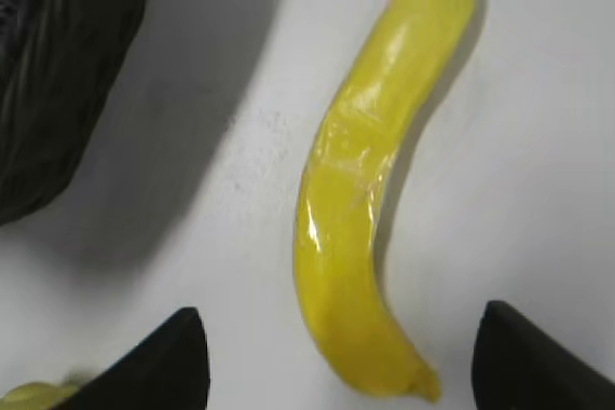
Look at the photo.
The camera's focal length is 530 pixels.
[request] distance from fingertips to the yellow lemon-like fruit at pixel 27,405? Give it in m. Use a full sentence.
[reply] The separation between the fingertips and the yellow lemon-like fruit at pixel 27,405 measures 0.161 m.
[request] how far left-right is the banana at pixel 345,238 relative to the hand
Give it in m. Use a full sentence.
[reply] The left/right displacement of the banana at pixel 345,238 relative to the tool tip is 0.003 m right.
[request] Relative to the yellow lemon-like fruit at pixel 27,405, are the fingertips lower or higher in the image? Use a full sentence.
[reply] The fingertips are higher in the image.
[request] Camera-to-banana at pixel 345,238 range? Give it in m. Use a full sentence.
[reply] The camera is separated from the banana at pixel 345,238 by 0.197 m.
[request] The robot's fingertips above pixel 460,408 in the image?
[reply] Yes.
